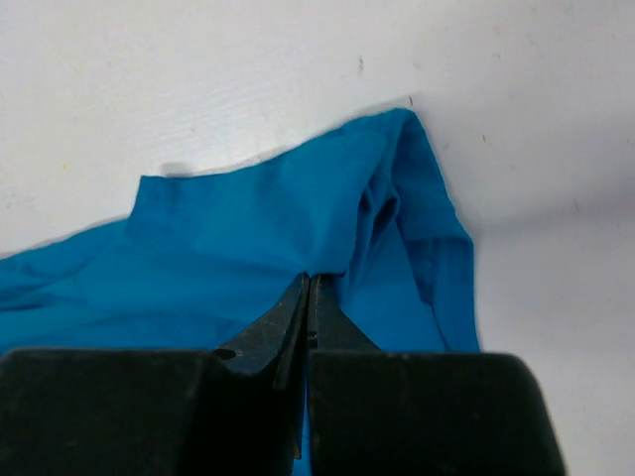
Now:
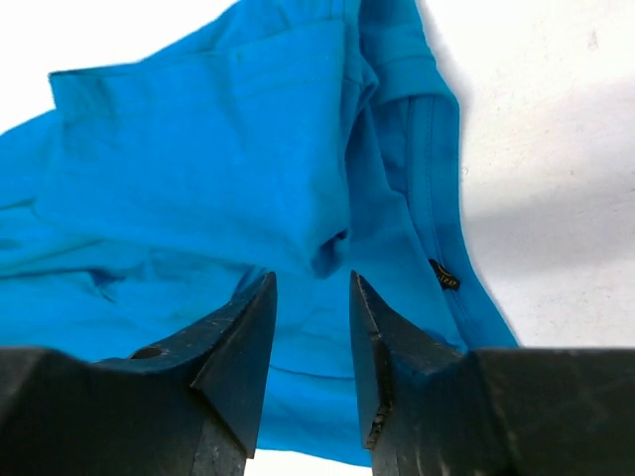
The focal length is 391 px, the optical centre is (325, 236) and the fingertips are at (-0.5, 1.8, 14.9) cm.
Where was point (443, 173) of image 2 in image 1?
[461, 291]
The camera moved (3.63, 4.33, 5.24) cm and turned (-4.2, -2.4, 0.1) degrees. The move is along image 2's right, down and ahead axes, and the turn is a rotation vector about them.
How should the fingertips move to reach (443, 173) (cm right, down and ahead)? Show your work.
Same point in image 1: (461, 291)
Lens distortion: small
Without the rotation = (461, 291) rotated by (4.2, 2.4, -0.1) degrees = (479, 262)
Parallax in y = 262 − 173 = 89 px
Pixels from centre = 262 − 236 = 26 px
Depth = (focal length × move down − pixels from centre × move ahead) ÷ parallax = (391 × 4.33 − 26 × 5.24) ÷ 89 = (1693.03 − 136.24) ÷ 89 = 1556.79 ÷ 89 = 17.5 cm
Right of the camera = (x − centre x) × depth ÷ focal length = (443 − 325) × 17.5 ÷ 391 = 5.3 cm
Down from the camera = (y − centre y) × depth ÷ focal length = (173 − 236) × 17.5 ÷ 391 = -2.8 cm
Offset = (right, down, depth) − fingertips = (5.3, -2.8, 17.5) − (-0.5, 1.8, 14.9) = (5.8, -4.6, 2.6) cm
Between the fingers? no
